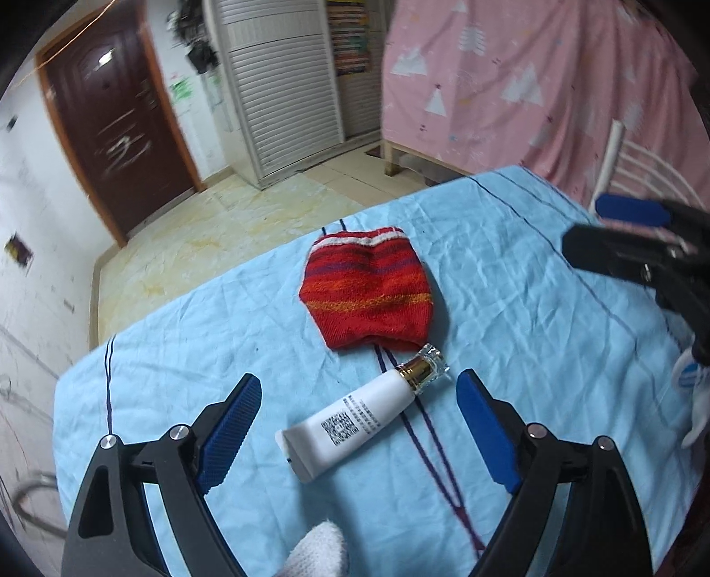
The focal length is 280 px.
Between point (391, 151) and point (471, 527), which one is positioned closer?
point (471, 527)

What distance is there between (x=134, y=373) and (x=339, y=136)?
2.16 m

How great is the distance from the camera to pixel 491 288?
0.16 metres

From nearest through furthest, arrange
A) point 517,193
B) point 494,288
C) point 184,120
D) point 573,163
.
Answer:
point 494,288
point 517,193
point 573,163
point 184,120

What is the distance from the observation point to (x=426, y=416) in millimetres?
120

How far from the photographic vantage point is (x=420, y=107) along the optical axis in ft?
3.96

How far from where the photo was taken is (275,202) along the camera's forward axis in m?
1.66

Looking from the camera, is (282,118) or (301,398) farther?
(282,118)

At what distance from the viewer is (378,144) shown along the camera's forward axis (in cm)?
208.0

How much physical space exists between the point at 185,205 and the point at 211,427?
2.35m

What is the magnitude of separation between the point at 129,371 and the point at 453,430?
215 millimetres

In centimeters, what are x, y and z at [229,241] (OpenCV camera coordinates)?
(-72.1, -27.8, 146.2)

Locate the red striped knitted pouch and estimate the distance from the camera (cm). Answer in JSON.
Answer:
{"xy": [369, 294], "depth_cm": 14.6}

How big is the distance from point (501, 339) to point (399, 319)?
0.06m

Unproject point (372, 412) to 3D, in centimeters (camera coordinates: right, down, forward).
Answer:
(0.8, 5.5, 11.4)

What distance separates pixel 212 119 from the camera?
165.5 centimetres

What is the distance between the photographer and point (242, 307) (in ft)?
0.56

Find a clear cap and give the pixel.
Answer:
(425, 369)

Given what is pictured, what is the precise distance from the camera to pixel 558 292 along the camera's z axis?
0.16m
